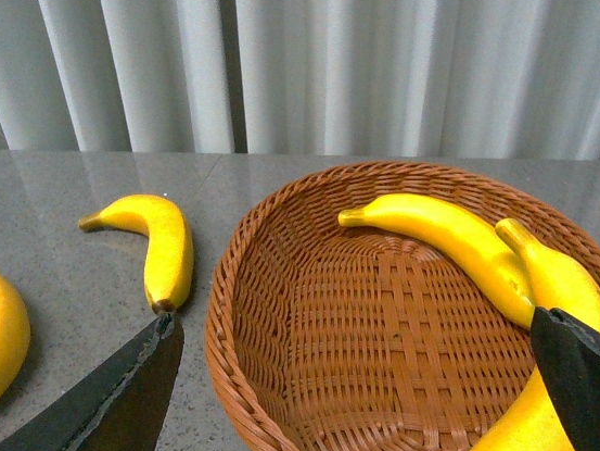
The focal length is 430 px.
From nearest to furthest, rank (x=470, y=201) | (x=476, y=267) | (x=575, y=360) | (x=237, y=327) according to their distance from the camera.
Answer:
(x=575, y=360)
(x=237, y=327)
(x=476, y=267)
(x=470, y=201)

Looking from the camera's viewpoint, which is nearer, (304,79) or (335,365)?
(335,365)

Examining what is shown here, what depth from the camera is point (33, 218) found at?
1.558 feet

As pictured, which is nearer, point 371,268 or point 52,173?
point 371,268

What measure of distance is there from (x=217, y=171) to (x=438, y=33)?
33.9cm

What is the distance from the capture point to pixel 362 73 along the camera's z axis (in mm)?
588

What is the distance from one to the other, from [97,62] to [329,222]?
0.440 meters

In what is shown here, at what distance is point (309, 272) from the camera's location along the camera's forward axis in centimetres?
36.4

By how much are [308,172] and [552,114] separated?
361mm

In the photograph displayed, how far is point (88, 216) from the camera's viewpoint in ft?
1.464

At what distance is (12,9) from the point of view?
58.1 cm

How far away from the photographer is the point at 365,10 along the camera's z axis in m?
0.543

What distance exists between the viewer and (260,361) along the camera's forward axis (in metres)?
0.259

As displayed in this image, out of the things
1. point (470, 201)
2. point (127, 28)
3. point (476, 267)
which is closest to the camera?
point (476, 267)

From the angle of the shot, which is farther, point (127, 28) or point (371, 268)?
point (127, 28)

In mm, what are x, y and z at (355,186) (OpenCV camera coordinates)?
(53, -38, 415)

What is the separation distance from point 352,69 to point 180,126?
0.274 m

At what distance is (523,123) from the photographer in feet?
1.979

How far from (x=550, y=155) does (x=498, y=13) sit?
22.4 cm

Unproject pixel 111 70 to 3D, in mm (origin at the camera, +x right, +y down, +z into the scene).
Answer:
(-273, -225, 626)

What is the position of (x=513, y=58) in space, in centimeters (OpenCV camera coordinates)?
(28.2, -22.0, 55.9)

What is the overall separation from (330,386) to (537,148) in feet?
1.768

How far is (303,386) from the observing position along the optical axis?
0.264 metres
